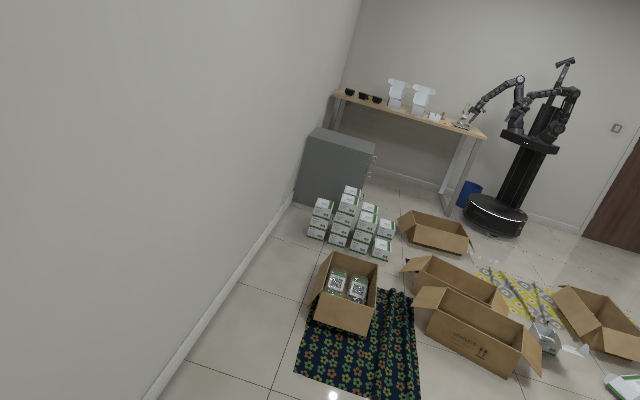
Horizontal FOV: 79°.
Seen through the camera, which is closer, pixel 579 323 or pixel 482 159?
pixel 579 323

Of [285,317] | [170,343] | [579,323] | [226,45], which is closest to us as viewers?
[226,45]

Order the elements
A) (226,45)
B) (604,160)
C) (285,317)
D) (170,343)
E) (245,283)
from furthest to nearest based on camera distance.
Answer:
1. (604,160)
2. (245,283)
3. (285,317)
4. (170,343)
5. (226,45)

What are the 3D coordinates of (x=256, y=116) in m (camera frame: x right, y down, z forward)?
(-0.269, -0.353, 1.641)

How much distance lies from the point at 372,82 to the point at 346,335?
10.253ft

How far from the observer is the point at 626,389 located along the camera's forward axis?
208.1cm

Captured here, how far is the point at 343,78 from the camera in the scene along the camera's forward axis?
172.75 inches

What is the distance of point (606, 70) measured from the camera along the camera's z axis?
3922mm

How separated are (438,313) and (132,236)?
1681 millimetres

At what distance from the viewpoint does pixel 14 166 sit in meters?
0.557

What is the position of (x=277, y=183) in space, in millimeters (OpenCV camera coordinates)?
(-280, -109, 2559)

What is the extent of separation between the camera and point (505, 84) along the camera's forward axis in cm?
368.3

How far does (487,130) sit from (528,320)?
7.837 feet

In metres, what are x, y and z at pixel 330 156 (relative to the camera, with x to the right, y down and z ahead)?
(0.086, -0.355, 3.168)

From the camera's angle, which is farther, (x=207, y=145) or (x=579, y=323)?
(x=579, y=323)

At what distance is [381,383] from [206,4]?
64.06 inches

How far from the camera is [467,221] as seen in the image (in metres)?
4.027

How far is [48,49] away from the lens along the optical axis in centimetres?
55.4

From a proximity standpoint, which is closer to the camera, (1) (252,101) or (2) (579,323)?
(1) (252,101)

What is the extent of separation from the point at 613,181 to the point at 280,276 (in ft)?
13.255

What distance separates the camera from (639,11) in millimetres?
3707

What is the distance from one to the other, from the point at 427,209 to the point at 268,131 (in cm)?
257.7

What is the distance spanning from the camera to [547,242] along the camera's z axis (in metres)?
4.065
